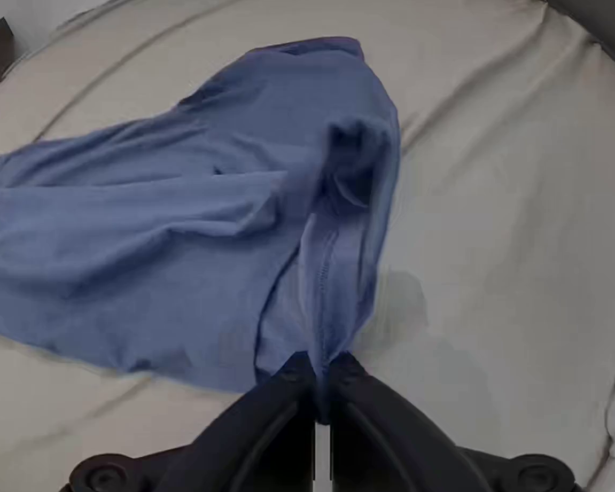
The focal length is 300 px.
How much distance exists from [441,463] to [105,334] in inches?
9.22

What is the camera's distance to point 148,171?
0.25 meters

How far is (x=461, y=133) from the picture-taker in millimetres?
253

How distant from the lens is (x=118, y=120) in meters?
0.33

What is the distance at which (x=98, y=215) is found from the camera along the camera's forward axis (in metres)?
0.23

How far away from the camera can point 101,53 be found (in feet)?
1.55

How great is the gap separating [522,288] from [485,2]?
2.105ft

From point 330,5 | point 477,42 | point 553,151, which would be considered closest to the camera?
point 553,151

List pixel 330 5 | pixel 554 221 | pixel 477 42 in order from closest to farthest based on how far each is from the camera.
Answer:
1. pixel 554 221
2. pixel 477 42
3. pixel 330 5

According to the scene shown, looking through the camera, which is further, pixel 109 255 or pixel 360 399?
pixel 109 255

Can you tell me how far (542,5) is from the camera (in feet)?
1.50

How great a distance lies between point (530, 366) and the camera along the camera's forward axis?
0.17 metres

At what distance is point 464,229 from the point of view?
0.698 feet

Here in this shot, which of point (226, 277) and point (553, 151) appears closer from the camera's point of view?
point (226, 277)

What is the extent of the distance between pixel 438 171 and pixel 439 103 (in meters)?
0.10

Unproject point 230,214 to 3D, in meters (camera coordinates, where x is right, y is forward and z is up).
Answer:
(-0.055, 0.213, 0.022)

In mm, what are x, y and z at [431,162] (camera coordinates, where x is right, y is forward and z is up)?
(107, 242, 72)

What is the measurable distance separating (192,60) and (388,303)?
420 millimetres

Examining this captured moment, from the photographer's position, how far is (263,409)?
7.3 centimetres

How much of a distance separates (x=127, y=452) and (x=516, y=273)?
0.32m

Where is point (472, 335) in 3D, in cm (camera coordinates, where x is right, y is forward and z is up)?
(11.1, 18.1, -6.2)

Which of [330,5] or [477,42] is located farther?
[330,5]

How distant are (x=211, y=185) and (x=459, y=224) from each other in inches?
7.73
